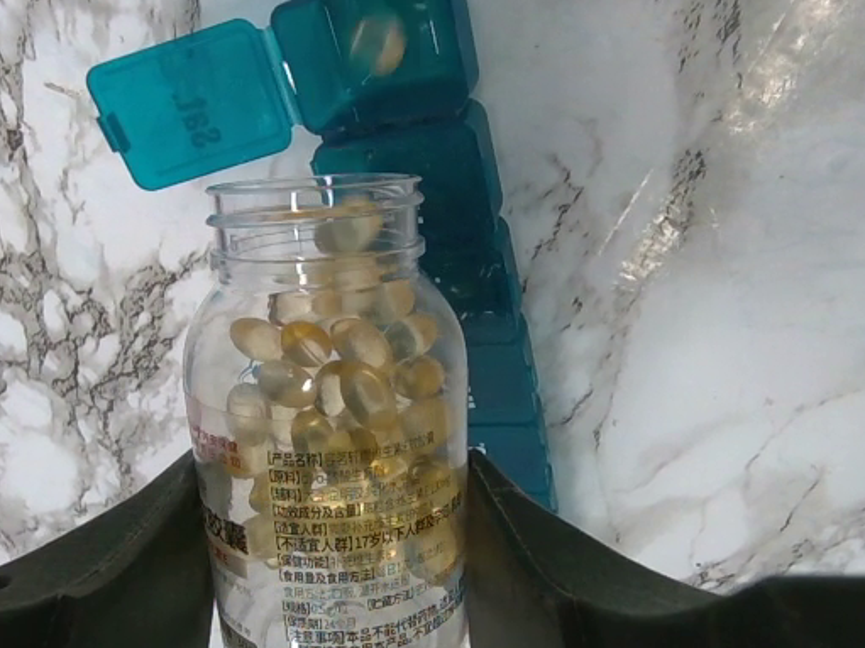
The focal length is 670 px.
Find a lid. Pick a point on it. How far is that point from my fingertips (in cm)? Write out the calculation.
Where the fingertips would meet: at (345, 457), depth ≈ 14.9 cm
Lid: at (197, 104), depth ≈ 14.3 cm
Forward = object depth − fingertip depth = 14.3 − 14.9 = -0.6 cm
Right of the fingertips ≈ -3.2 cm
Down from the fingertips ≈ -7.7 cm
Straight-line distance = √(forward² + right² + down²) = √((-0.6)² + (-3.2)² + (-7.7)²) = 8.4 cm
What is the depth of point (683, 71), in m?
0.138
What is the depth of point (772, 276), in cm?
16.1
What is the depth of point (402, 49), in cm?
13.3
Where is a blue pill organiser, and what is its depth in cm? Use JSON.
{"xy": [366, 61], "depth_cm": 13.5}
